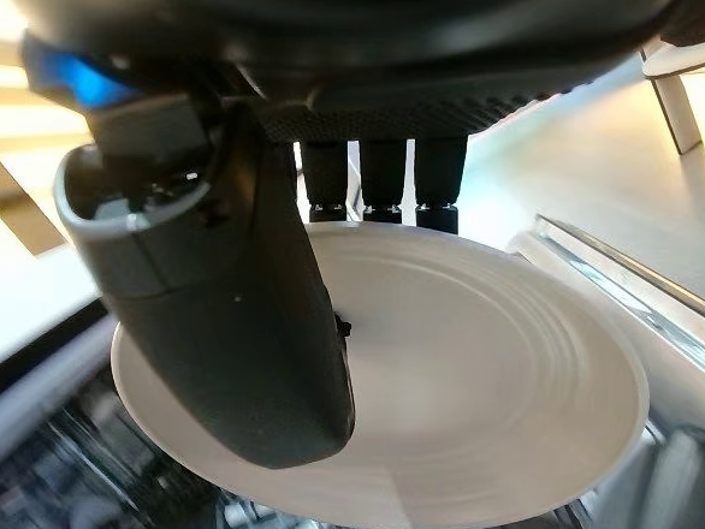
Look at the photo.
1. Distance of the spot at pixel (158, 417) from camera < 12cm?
No.
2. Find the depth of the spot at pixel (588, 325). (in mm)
111
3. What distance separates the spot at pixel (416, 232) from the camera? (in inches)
3.8
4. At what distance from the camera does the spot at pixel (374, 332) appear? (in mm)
142
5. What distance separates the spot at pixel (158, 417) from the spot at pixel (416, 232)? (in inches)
5.4
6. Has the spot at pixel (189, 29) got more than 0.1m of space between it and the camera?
No.
